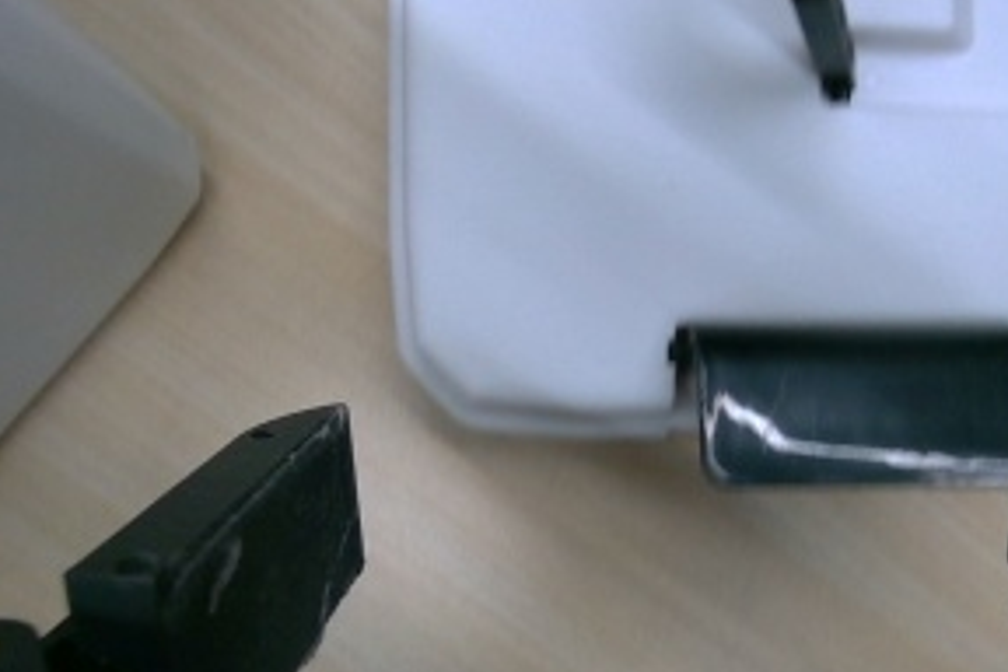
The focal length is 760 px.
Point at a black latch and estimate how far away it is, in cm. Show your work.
Location: (866, 404)
Edges: (861, 327), (861, 481)
Size in the image = 481 - 327 = 154 px
Actual size ~ 2.9 cm
Depth = focal length * actual size / size in the image = 760 * 2.9 / 154 = 14.3 cm
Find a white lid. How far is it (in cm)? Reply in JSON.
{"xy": [614, 194], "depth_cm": 15.0}
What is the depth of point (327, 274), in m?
0.172
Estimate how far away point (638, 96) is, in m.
0.150
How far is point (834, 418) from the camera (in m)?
0.137
